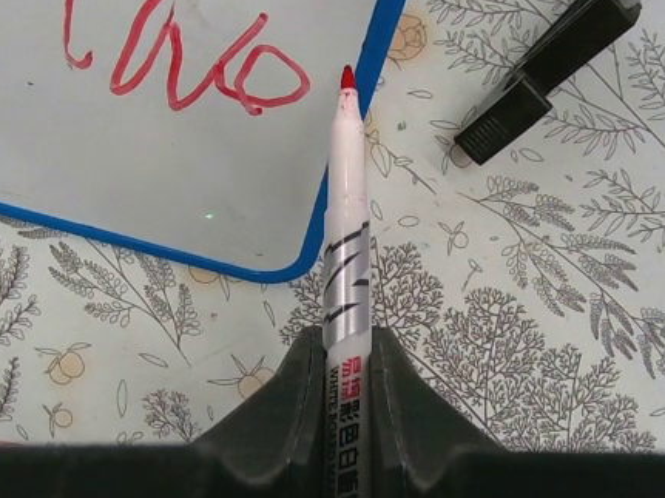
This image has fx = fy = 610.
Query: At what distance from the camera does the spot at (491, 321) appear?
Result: 22.0 centimetres.
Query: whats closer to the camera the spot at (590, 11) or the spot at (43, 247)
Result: The spot at (590, 11).
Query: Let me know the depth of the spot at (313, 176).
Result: 18.0 centimetres.
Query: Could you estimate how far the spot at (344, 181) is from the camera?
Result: 13.1 centimetres.
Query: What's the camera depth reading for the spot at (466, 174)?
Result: 21.6 centimetres.
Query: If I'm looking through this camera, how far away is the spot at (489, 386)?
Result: 22.2 centimetres.
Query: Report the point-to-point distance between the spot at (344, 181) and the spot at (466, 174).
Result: 9.7 centimetres.
